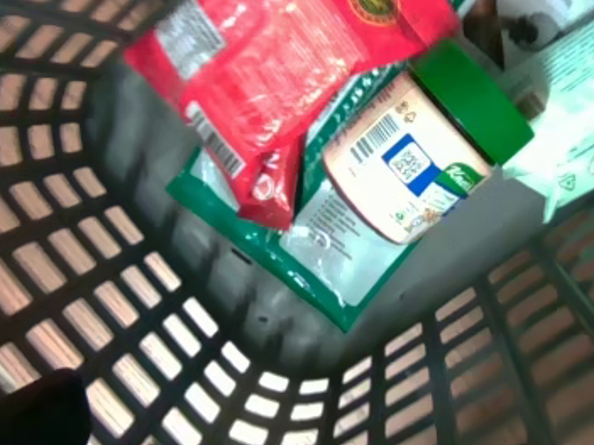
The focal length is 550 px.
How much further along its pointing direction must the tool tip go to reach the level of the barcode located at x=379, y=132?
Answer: 16.6 cm
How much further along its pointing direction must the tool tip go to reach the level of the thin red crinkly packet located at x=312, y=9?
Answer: 20.6 cm
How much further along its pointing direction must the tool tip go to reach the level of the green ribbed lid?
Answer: 16.8 cm
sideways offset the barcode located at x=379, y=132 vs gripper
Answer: 1.6 cm to the right
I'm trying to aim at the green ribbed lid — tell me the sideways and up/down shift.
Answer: 4.5 cm to the right, 2.0 cm up
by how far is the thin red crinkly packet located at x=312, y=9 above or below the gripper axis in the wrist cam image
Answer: 4.1 cm up
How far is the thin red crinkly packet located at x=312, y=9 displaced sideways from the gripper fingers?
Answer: 1.5 cm to the left
